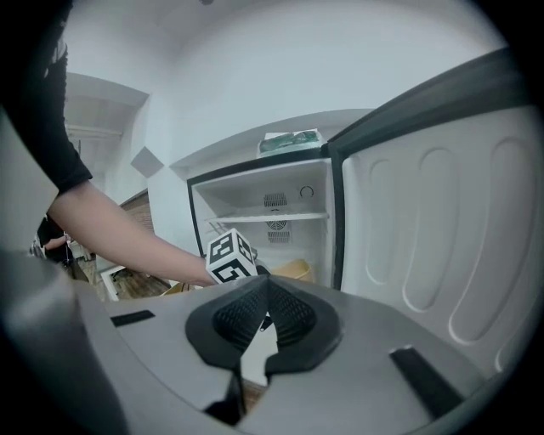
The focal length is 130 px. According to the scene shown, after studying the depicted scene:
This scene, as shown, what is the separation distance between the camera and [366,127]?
0.337 ft

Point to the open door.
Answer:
(441,222)

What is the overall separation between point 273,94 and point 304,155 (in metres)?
0.484

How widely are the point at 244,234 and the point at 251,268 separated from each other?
0.362 meters

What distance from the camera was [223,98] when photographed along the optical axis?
52.9 centimetres

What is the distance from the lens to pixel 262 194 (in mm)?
503

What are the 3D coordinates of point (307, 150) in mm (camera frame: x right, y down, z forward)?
(69, -122, 228)

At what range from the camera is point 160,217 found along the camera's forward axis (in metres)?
0.870

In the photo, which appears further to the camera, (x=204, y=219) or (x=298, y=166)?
(x=204, y=219)

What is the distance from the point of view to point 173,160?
739 mm

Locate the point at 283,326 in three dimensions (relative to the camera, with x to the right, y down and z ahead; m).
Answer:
(0.009, 0.082, 0.076)

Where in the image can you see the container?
(292,270)

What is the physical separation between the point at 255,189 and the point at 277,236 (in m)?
0.212

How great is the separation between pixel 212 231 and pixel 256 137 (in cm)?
51.4

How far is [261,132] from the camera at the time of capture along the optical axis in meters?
0.568

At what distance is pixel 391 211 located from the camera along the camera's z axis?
10.4cm

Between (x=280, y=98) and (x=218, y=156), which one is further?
(x=218, y=156)

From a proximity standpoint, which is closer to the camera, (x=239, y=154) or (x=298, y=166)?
(x=298, y=166)

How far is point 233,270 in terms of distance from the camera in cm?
19.6
